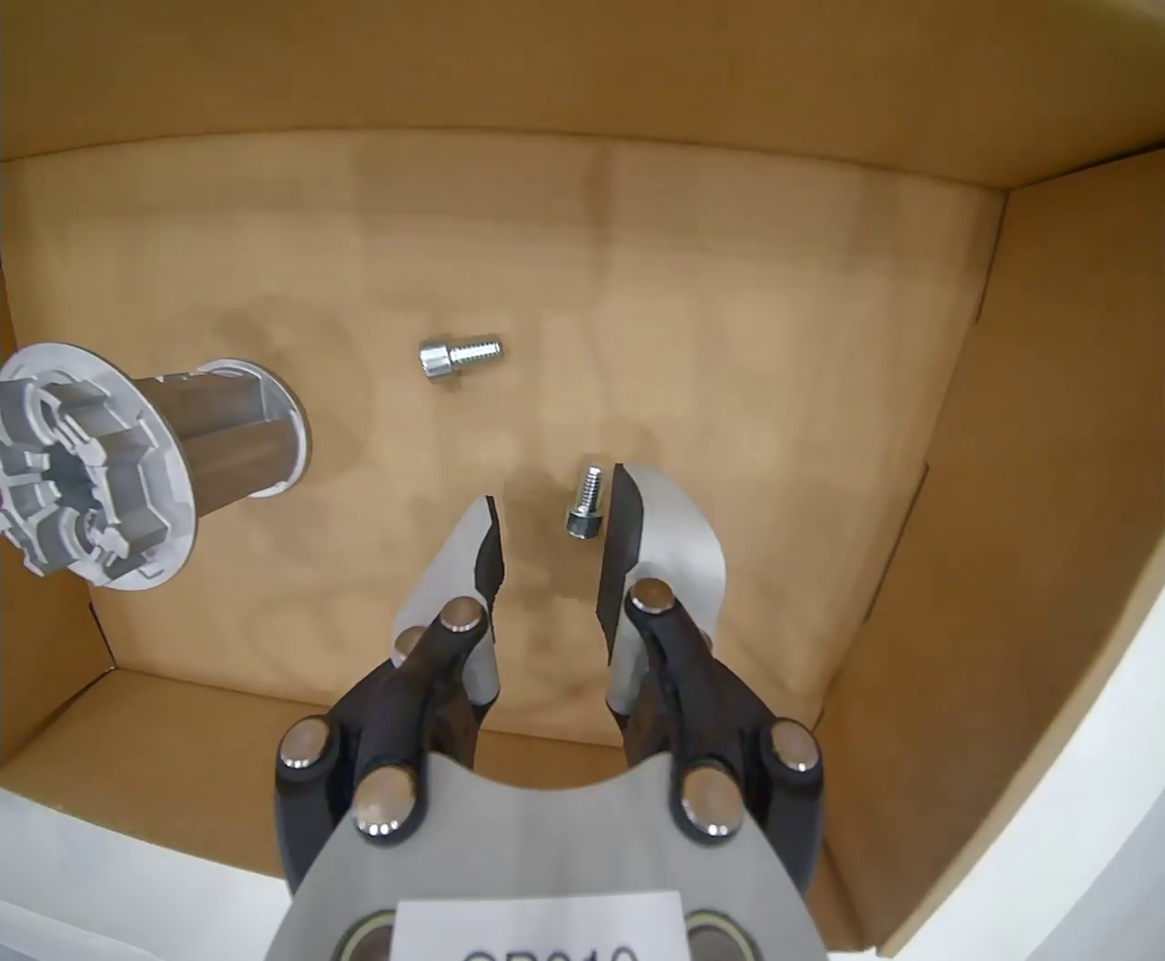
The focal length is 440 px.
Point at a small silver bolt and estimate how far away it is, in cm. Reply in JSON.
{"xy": [442, 359], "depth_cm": 13.0}
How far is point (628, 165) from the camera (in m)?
0.112
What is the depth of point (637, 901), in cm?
4.7
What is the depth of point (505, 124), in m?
0.110
